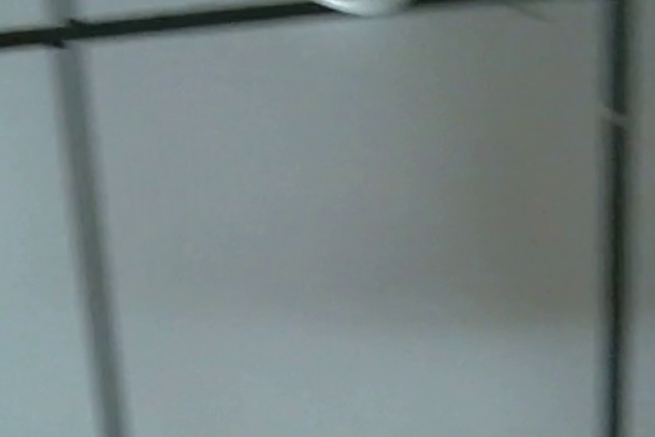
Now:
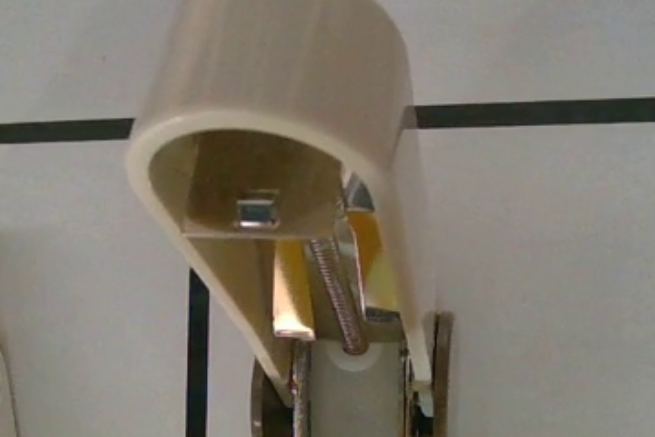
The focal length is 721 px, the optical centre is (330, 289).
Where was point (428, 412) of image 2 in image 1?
out of view
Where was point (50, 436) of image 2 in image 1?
out of view
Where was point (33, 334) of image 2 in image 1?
out of view
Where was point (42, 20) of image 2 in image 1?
out of view
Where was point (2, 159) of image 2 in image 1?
out of view
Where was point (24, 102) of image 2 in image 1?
out of view
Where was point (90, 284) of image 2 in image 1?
out of view
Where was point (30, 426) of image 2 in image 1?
out of view
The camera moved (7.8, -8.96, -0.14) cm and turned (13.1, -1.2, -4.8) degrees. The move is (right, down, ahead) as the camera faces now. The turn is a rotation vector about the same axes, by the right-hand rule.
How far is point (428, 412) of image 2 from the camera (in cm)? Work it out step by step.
Match in image 1: out of view, so can't triangulate
Estimated depth ≈ 10.2 cm
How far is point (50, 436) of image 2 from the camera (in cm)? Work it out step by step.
Match in image 1: out of view, so can't triangulate
Estimated depth ≈ 13.3 cm
